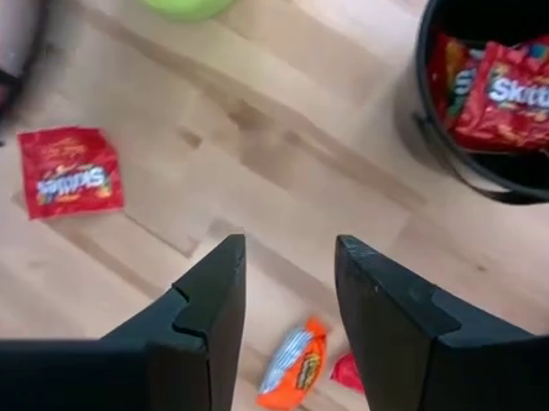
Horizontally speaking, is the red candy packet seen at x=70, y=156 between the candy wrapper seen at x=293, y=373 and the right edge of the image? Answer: No
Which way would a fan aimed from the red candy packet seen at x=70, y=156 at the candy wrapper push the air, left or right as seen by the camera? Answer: Right
